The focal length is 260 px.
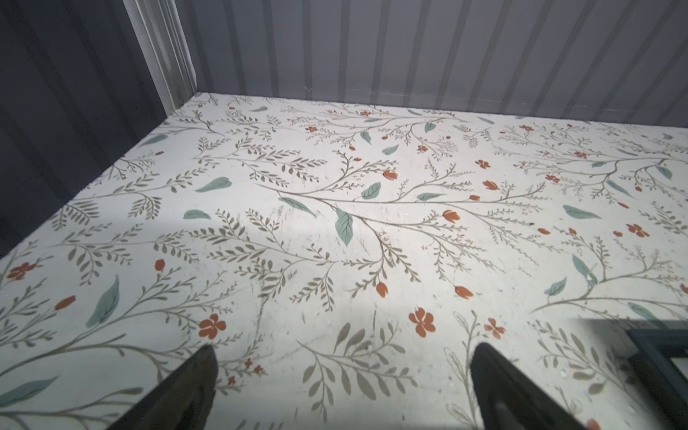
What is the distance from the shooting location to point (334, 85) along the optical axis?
0.43 metres

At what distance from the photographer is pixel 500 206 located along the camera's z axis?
9.76 inches

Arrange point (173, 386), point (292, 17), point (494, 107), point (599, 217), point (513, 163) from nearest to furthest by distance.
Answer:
point (173, 386)
point (599, 217)
point (513, 163)
point (292, 17)
point (494, 107)

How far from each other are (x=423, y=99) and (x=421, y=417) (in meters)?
0.43

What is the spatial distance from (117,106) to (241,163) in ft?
0.68

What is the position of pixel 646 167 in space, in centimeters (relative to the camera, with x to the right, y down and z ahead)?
(37.3, -5.5, 31.7)

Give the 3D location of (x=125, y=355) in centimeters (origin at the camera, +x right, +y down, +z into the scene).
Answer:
(-11.8, 7.0, 14.0)

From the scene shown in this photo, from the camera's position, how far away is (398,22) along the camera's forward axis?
37.6 centimetres

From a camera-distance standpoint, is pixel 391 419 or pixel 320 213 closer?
pixel 391 419

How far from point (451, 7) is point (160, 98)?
0.46 meters

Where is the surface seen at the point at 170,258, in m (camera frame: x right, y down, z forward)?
(-0.123, 0.029, 0.184)

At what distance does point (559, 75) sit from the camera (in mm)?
413

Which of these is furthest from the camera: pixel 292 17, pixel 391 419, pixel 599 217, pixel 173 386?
pixel 292 17

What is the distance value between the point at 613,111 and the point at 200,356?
663 millimetres

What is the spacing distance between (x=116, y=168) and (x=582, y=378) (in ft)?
1.29

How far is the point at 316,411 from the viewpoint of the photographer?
0.420 ft

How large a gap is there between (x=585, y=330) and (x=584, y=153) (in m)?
0.27

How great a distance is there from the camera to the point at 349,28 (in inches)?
15.05

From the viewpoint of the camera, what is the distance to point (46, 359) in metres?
0.14

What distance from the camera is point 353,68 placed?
41.7 centimetres

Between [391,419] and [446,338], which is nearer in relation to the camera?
[391,419]

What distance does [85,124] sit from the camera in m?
0.29
